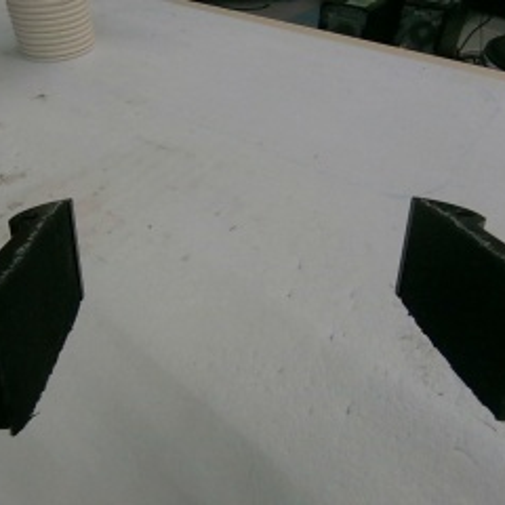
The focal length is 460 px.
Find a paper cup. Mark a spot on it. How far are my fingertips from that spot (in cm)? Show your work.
Where the fingertips would meet: at (239, 287), depth: about 11.2 cm
Paper cup: at (66, 34), depth: about 41.0 cm
Ahead = object depth - fingertip depth = 41.0 - 11.2 = 29.8 cm
Right of the fingertips: about -13.2 cm
Down from the fingertips: about -20.6 cm
Total distance = sqrt(ahead^2 + right^2 + down^2) = sqrt(29.8^2 + (-13.2)^2 + (-20.6)^2) = 38.6 cm
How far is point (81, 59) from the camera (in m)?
0.418
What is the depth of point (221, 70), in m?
0.392
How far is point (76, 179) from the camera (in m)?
0.280
